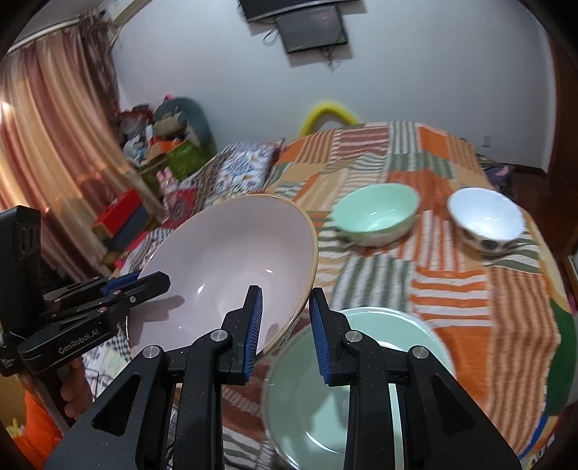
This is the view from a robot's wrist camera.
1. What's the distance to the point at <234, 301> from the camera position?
17.6 centimeters or so.
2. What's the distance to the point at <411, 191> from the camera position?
30.7 centimeters or so.
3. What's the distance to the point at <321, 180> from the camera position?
54.9 centimeters or so.
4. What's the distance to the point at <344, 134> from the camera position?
71.5 centimeters or so.
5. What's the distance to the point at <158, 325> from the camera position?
15.0 centimeters or so.
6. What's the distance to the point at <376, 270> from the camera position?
27.4 centimeters or so.
